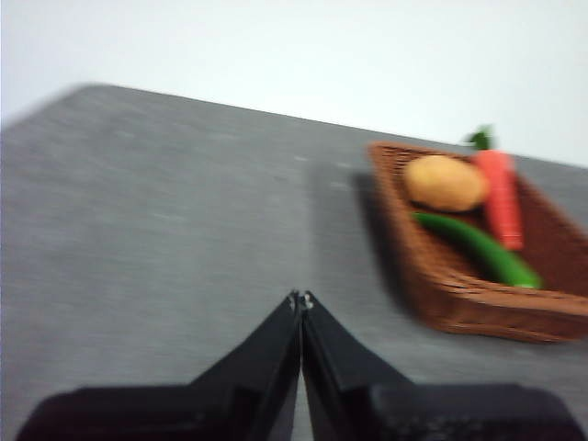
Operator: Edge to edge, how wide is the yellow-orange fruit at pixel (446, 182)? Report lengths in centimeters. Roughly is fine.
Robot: Maybe 6 centimeters.
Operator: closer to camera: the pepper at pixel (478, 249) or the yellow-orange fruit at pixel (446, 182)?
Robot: The pepper is closest.
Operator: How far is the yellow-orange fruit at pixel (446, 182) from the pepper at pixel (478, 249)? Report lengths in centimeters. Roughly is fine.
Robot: roughly 10 centimeters
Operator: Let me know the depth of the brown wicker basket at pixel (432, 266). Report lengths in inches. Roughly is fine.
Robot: I'd estimate 11 inches.
